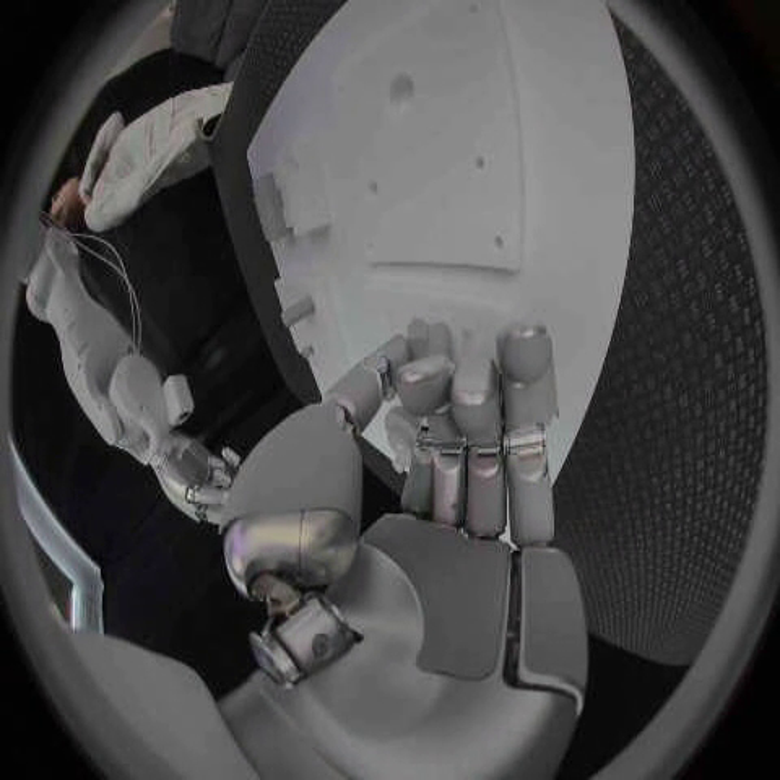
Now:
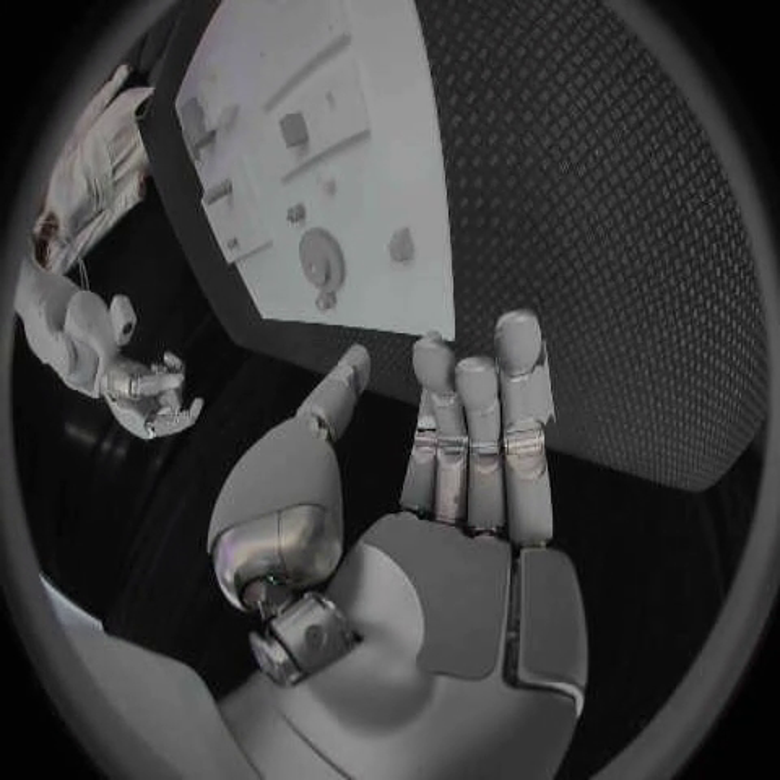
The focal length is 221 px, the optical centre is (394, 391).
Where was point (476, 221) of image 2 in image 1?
[572, 510]
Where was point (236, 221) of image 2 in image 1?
[313, 334]
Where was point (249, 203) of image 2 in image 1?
[332, 333]
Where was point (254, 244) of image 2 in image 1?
[331, 365]
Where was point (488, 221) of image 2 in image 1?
[581, 515]
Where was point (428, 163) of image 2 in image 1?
[552, 452]
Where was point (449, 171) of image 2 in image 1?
[568, 472]
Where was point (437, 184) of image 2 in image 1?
[552, 470]
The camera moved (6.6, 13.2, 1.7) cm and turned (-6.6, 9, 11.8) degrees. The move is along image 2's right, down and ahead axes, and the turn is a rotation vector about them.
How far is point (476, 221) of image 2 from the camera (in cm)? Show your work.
In image 1: (572, 510)
Lens distortion: too large to triangulate
Depth by eye ≈ 14.0 cm
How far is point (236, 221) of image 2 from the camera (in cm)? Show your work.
In image 1: (313, 334)
Lens distortion: too large to triangulate
Depth by eye ≈ 23.3 cm
